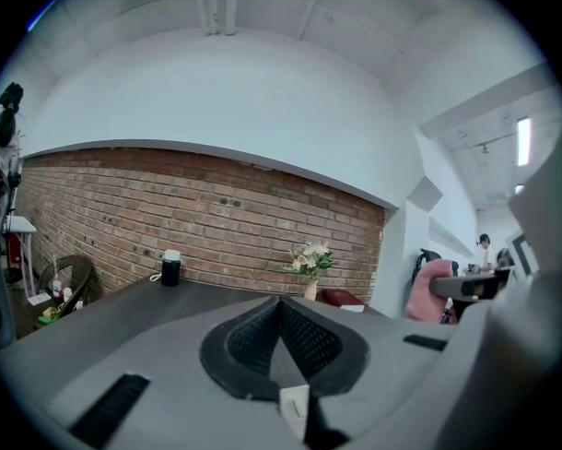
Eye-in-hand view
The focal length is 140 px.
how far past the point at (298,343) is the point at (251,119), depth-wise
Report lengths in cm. 53.1 cm.
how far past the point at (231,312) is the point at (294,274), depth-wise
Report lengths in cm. 68.7 cm.
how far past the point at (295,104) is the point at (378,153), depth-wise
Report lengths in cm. 13.8 cm.
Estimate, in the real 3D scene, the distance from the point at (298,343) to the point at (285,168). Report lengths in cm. 72.7 cm.
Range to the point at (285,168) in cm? 69.7 cm.
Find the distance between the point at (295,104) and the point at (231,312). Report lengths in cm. 97.8 cm.
